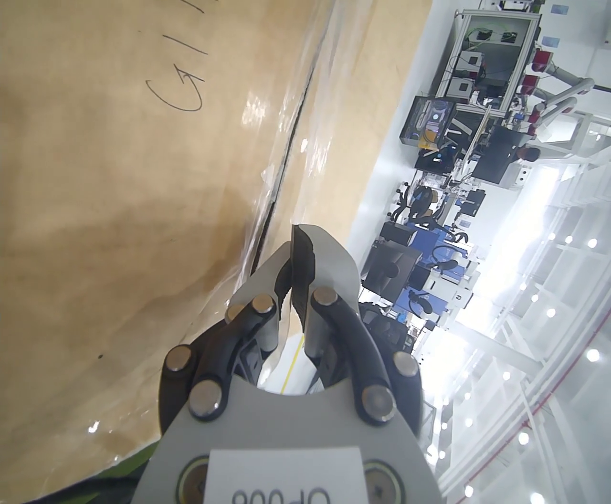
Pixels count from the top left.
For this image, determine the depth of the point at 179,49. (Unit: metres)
The point at 179,49 sits about 0.068 metres away.
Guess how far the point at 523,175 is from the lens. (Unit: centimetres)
Close to 483.7 centimetres.
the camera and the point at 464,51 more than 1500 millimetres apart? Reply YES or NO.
YES
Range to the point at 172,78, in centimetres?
Maybe 7.1 centimetres.
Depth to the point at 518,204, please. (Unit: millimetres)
That's 4843 millimetres.
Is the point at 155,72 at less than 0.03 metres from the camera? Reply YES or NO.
NO
